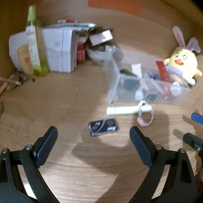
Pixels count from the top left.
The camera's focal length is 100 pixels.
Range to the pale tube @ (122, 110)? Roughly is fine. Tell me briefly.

19 cm or so.

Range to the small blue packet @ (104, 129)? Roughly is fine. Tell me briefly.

16 cm or so.

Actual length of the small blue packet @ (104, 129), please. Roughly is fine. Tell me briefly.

around 5 cm

